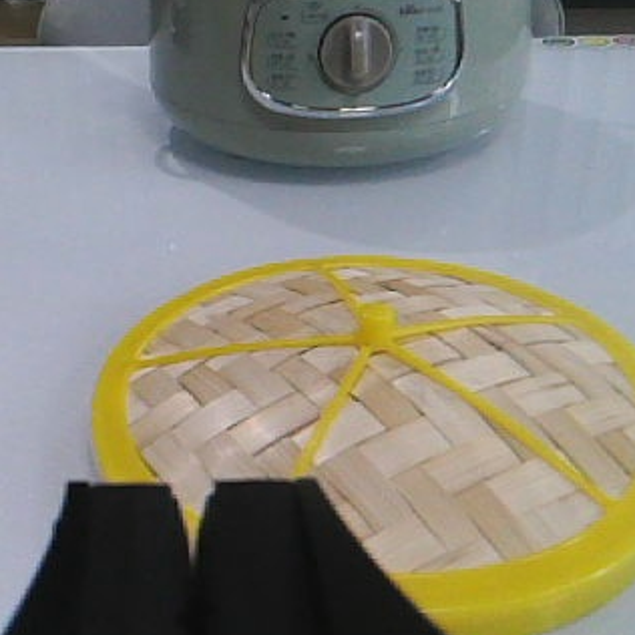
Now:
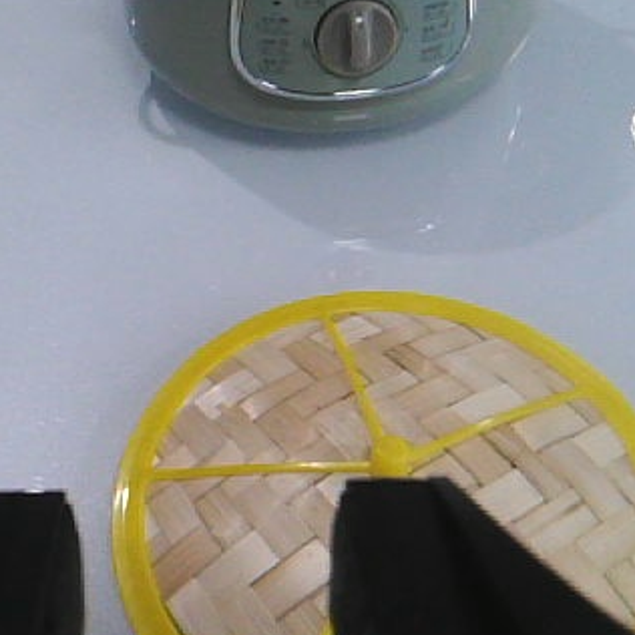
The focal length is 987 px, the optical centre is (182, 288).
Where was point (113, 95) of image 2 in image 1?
[133, 148]
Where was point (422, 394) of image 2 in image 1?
[410, 303]
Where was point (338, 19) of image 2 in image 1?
[340, 32]
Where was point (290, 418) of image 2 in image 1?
[279, 316]
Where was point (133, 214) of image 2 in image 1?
[142, 219]
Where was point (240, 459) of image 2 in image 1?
[226, 344]
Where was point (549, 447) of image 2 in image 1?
[536, 343]
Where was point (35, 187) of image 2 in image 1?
[51, 201]
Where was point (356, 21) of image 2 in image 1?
[356, 35]
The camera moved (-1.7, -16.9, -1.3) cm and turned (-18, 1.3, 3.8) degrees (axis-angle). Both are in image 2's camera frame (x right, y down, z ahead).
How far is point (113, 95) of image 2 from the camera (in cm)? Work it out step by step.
Same point in image 1: (133, 148)
Lens distortion: small
Corrected for the turn = (133, 148) rotated by (18, -1.3, -3.8) degrees = (83, -190)
Disparity in y = -190 - 95 = -285 px
Pixels from centre = -190 - 288 = -478 px
Depth = (focal length × move down - pixels from centre × move ahead) / disparity = (987 × (-16.9) - (-478) × (-1.3)) / (-285) = (-16680.3 - 621.4) / (-285) = -17301.7 / (-285) = 60.7 cm
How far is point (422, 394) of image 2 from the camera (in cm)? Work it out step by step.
Same point in image 1: (410, 303)
Lens distortion: small
Corrected for the turn = (410, 303) rotated by (18, -1.3, -3.8) degrees = (387, -31)
Disparity in y = -31 - 394 = -425 px
Pixels from centre = -31 - 288 = -319 px
Depth = (focal length × move down - pixels from centre × move ahead) / disparity = (987 × (-16.9) - (-319) × (-1.3)) / (-425) = (-16680.3 - 414.7) / (-425) = -17095 / (-425) = 40.2 cm
